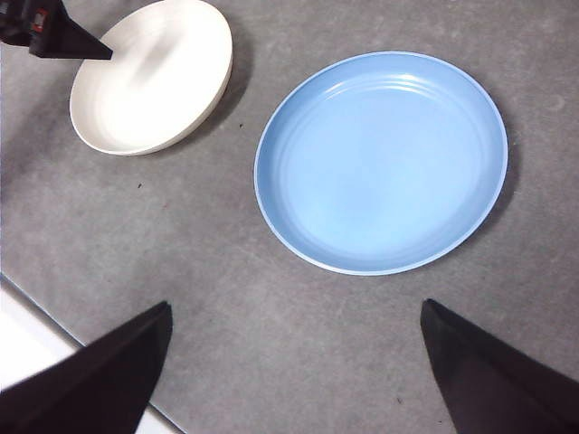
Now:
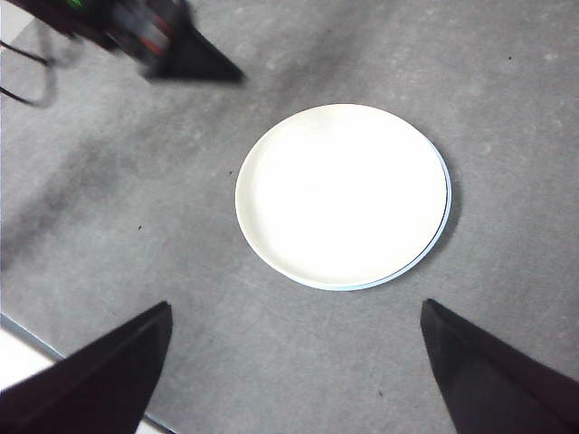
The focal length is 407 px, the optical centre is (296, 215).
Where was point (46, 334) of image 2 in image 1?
[42, 297]
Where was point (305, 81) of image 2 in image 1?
[334, 13]
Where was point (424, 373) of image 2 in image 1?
hidden
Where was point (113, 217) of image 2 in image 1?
[112, 172]
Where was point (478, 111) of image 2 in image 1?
[551, 54]
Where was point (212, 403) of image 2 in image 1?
[208, 390]
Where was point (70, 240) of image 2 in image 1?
[68, 195]
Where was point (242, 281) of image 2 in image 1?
[248, 254]
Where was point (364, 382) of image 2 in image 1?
[380, 384]
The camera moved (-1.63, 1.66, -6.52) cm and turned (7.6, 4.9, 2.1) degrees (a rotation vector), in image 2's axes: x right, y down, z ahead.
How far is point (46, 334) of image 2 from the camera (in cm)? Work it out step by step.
Same point in image 1: (42, 297)
Lens distortion: small
Corrected for the turn = (42, 297) rotated by (-7.6, -4.9, -2.1) degrees = (-16, 373)
Shift in x = -16 - 46 = -62 px
Pixels from centre = -16 - 296 = -312 px
Depth = (focal length * move right - pixels from centre * move ahead) / shift = (407 * (-1.63) - (-312) * (-6.52)) / (-62) = (-663.41 - 2034.24) / (-62) = -2697.65 / (-62) = 43.5 cm
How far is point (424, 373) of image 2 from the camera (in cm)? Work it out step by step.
Same point in image 1: hidden, so can't triangulate
Estimated depth ≈ 33.4 cm
